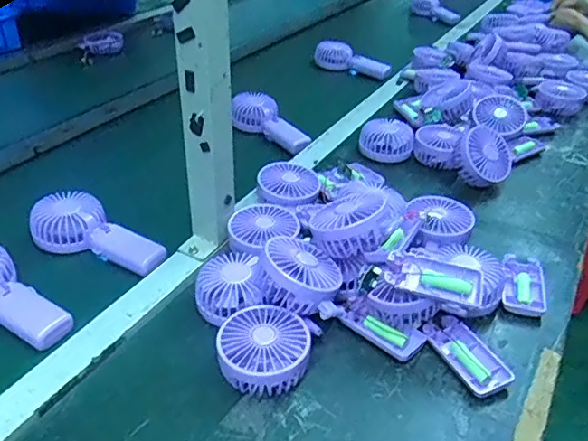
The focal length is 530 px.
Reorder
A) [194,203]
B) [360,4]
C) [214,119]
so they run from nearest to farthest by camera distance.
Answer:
[214,119], [194,203], [360,4]

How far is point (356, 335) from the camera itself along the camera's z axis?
1.856ft

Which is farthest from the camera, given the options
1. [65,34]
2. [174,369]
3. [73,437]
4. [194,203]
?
[65,34]

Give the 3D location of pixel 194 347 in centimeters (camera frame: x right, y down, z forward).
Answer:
(-10.2, 13.1, 55.0)

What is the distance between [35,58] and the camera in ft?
4.401

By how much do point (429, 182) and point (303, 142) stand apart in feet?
0.741

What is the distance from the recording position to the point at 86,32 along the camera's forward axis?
139.6cm

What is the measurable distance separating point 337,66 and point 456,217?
27.59 inches

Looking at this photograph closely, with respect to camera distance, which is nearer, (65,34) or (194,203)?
(194,203)

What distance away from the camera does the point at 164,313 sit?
1.919ft

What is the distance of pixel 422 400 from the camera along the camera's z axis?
1.642ft

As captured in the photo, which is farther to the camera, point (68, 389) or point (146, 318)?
point (146, 318)

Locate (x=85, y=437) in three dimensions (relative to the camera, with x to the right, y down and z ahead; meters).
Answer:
(-0.181, 0.189, 0.465)

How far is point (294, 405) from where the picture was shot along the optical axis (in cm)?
49.3

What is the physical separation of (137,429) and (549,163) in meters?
0.769

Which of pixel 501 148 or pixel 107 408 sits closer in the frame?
pixel 107 408

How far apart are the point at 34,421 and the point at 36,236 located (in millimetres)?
263

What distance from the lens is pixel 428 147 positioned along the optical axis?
2.786 feet

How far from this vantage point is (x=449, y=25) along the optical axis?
1.690 metres

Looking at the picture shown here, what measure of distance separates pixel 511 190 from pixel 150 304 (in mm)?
550

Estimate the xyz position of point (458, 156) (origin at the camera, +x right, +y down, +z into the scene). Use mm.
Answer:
(250, -97, 813)

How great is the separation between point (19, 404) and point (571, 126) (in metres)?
1.004

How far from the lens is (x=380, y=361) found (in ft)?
1.778
